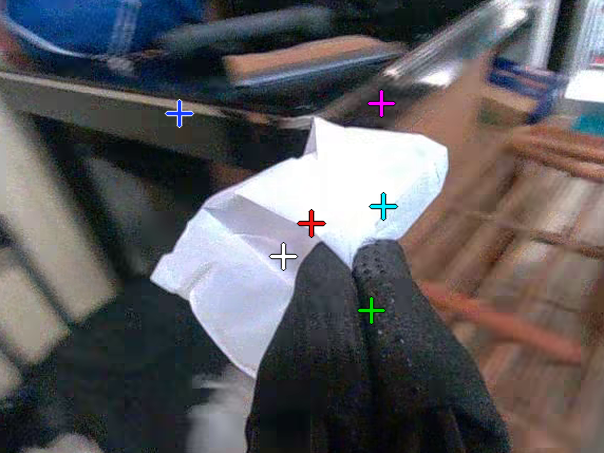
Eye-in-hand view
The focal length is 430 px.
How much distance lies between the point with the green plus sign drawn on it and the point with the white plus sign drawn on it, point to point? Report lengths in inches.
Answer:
1.6 in
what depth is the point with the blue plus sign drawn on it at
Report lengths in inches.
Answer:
17.9 in
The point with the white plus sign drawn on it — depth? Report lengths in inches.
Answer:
4.2 in
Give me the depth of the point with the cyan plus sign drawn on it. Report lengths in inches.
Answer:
3.8 in
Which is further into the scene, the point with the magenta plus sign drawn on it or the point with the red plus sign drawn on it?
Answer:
The point with the magenta plus sign drawn on it
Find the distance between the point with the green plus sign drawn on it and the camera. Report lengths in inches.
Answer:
2.7 in
